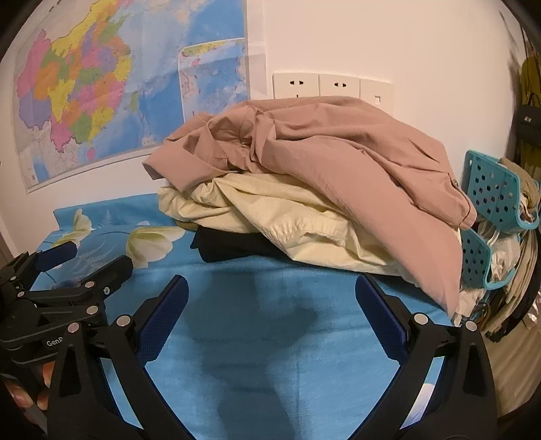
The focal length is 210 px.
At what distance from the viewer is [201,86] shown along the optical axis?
0.32m

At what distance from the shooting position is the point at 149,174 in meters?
0.28

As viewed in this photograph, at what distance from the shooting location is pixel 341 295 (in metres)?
0.24

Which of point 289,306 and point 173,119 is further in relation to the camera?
point 173,119

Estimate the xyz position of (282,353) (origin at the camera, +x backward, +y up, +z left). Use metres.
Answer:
(-0.187, -0.144, -0.014)

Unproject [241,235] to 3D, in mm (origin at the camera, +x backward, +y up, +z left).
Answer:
(-286, -25, 39)

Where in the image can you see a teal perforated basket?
[494, 203]

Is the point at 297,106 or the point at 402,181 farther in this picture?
the point at 297,106

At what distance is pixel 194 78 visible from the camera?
31.2 cm

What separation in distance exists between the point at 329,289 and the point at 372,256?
0.08 meters

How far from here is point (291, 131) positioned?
27.4 cm

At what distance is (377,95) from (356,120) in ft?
0.52

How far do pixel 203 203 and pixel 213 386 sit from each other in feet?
0.76

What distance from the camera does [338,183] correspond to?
19.4cm

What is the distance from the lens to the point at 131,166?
39.6cm

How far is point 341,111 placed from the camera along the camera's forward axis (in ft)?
0.88

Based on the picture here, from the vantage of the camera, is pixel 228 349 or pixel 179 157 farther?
pixel 179 157

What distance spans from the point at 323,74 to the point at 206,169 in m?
0.28
